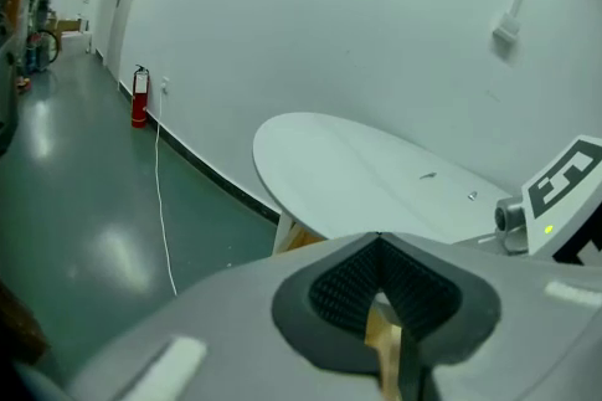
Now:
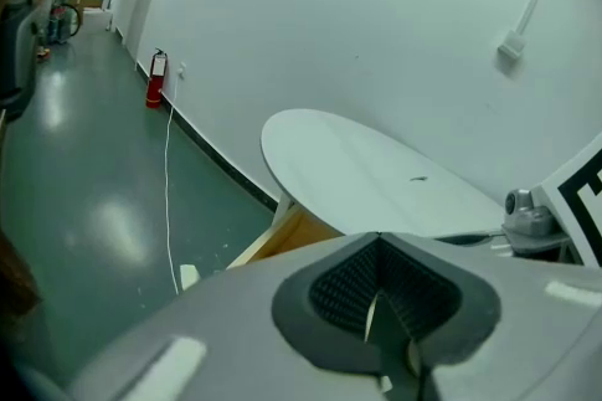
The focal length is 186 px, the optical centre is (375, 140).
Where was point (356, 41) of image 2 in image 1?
[346, 36]
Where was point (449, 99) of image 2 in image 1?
[448, 90]
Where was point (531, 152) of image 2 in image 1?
[534, 136]
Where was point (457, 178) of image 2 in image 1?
[462, 169]
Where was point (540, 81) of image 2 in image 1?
[537, 64]
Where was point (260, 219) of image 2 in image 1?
[262, 233]
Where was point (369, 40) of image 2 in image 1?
[359, 34]
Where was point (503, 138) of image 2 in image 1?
[505, 125]
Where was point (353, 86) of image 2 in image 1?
[346, 84]
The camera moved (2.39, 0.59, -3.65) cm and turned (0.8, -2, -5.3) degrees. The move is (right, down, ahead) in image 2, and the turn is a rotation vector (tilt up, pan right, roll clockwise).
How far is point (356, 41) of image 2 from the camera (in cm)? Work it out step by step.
In image 1: (346, 36)
Lens distortion: too large to triangulate
Depth by eye ≈ 71.3 cm
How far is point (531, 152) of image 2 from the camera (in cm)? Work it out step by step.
In image 1: (534, 136)
Lens distortion: too large to triangulate
Depth by eye ≈ 67.9 cm
